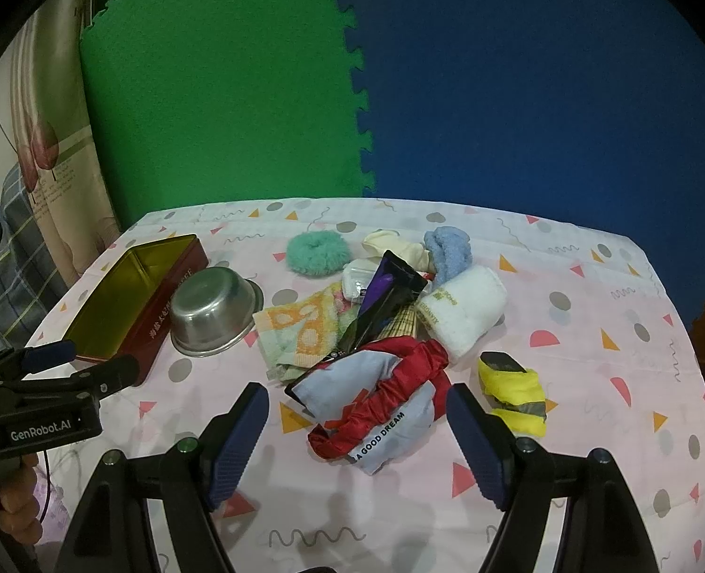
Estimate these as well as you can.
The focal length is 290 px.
please estimate depth for the teal fluffy scrunchie near [316, 252]
Use centimeters.
=> 35.1cm
How far back from the black-purple packet near [385, 297] is the blue cloth near [448, 252] along the optical axis (centimeters)?
=> 5.0cm
How far is the white rolled towel near [465, 311] from where the picture was taken (centimeters)?
=> 23.4cm
What is the distance between the camera and the pink patterned cloth near [596, 358] (centimeters)?
=> 21.9cm
If I drew a straight line from the pink patterned cloth near [596, 358] to the orange-green towel near [305, 330], how long would it be (centimeters)?
=> 30.6cm
How far back from the lens is the orange-green towel near [305, 330] (centimeters)?
=> 25.2cm
